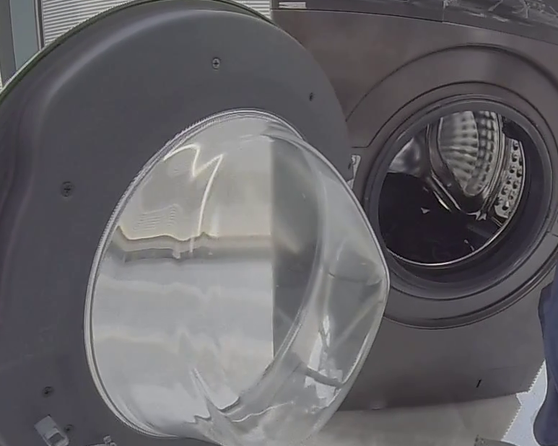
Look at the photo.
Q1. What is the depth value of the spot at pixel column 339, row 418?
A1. ~27.7 in.

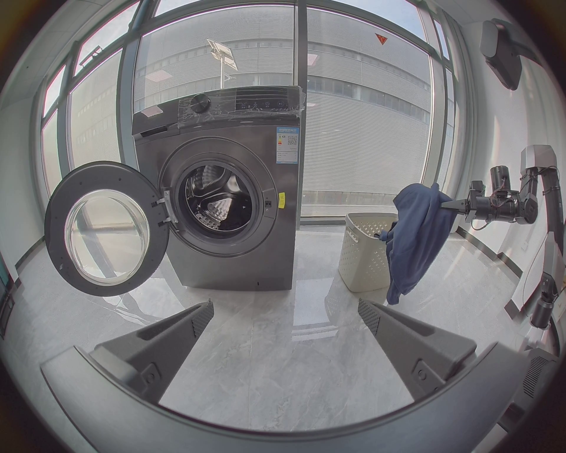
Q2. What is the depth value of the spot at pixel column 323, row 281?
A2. ~31.7 in.

